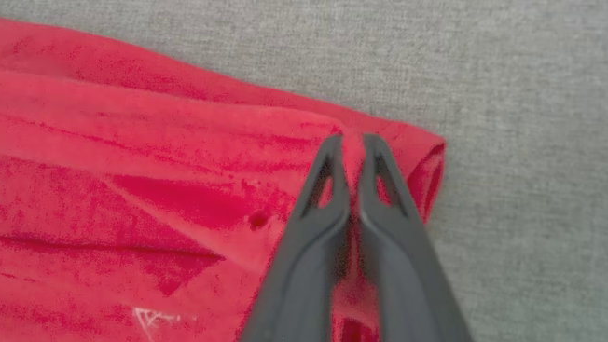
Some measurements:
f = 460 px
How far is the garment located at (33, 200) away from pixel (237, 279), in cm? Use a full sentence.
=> A straight line from the garment located at (33, 200) to pixel (237, 279) would be 10.1 centimeters long.
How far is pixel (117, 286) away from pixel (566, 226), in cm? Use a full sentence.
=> A straight line from pixel (117, 286) to pixel (566, 226) would be 15.2 centimeters long.
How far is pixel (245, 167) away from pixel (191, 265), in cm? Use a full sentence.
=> A straight line from pixel (245, 167) to pixel (191, 265) would be 4.0 centimeters long.
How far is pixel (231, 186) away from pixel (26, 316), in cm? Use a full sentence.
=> A straight line from pixel (231, 186) to pixel (26, 316) would be 9.9 centimeters long.
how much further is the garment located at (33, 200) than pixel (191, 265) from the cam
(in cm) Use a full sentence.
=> Along the viewing axis, the garment located at (33, 200) lies beyond pixel (191, 265) by 3.3 centimeters.
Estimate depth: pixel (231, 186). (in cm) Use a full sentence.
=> Pixel (231, 186) sits 15.9 centimeters from the camera.
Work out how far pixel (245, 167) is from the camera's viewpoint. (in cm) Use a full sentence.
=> The distance from the camera to pixel (245, 167) is 15.4 centimeters.
